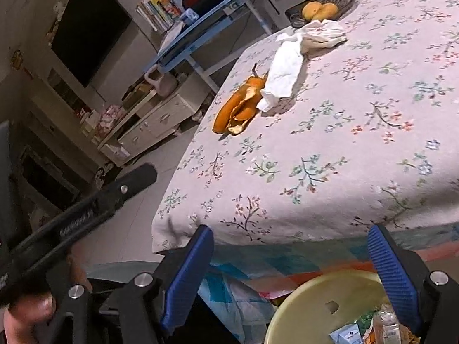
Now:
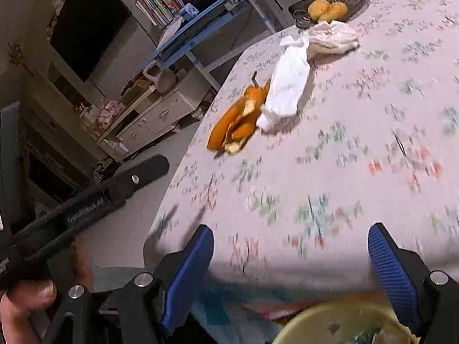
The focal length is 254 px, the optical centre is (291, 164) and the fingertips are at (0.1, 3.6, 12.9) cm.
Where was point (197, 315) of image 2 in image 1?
[201, 292]
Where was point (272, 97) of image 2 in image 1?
[270, 83]
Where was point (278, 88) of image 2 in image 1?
[275, 76]
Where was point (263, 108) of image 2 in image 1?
[263, 92]
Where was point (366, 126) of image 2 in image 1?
[350, 102]
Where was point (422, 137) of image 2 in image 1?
[396, 105]
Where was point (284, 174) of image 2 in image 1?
[281, 143]
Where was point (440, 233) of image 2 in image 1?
[410, 171]
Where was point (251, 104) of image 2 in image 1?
[252, 91]
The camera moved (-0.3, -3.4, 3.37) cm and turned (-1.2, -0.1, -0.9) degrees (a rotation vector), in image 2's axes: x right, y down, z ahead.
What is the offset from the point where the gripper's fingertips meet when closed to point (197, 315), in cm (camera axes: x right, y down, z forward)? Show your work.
In image 1: (201, 292)
Lens distortion: too large to triangulate
Depth ≈ 28.8 cm
Right of the camera ≈ -12.9 cm
Down from the camera ≈ 20.9 cm
Offset = (right, down, depth) - fingertips = (-12.9, 20.9, 28.8) - (0.1, 3.6, 12.9) = (-13.0, 17.3, 15.9) cm
Is that point where the fingertips would close? no
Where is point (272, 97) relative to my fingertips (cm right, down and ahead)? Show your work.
In image 1: (270, 83)
Lens distortion: too large to triangulate
Depth ≈ 25.1 cm
Right of the camera ≈ -1.9 cm
Down from the camera ≈ -6.8 cm
Offset = (right, down, depth) - fingertips = (-1.9, -6.8, 25.1) - (0.1, 3.6, 12.9) = (-2.0, -10.4, 12.2) cm
Is that point where the fingertips would close? no
